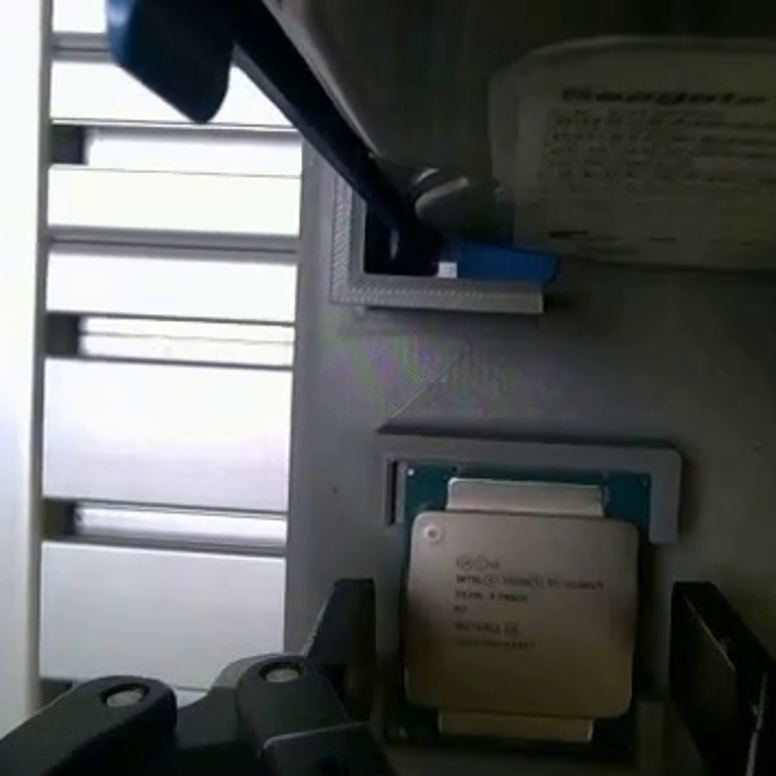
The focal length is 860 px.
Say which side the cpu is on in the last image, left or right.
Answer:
right
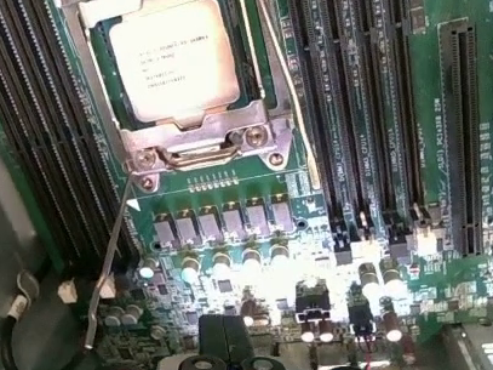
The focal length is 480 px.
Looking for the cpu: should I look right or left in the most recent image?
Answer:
left
